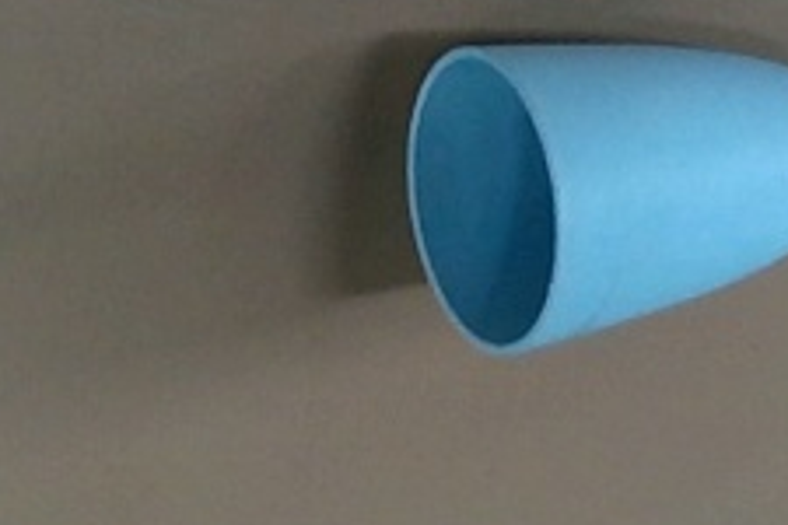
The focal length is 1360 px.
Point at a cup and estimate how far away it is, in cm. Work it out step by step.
Position in the image: (625, 197)
Endpoints: (628, 47), (628, 320)
Span in pixels = 320 - 47 = 273 px
Actual span: about 6.8 cm
Distance = focal length * actual span / span in pixels = 1360 * 6.8 / 273 = 33.9 cm
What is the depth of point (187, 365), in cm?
37.3
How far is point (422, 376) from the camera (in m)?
0.41
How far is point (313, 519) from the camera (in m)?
0.42
